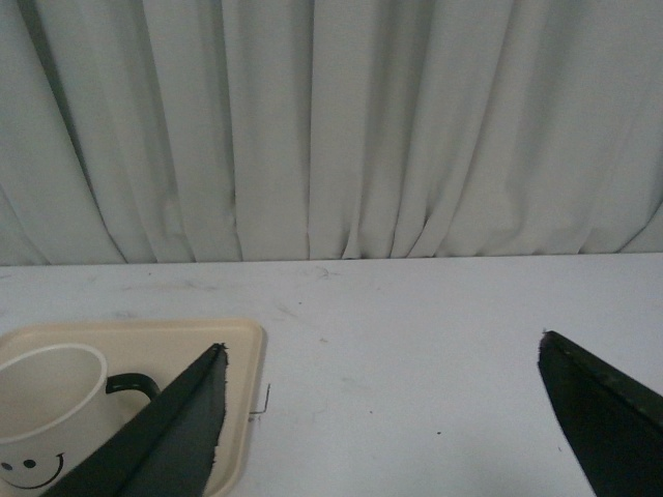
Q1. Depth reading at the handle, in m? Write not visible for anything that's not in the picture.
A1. 0.331

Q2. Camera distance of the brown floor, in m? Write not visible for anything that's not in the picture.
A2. not visible

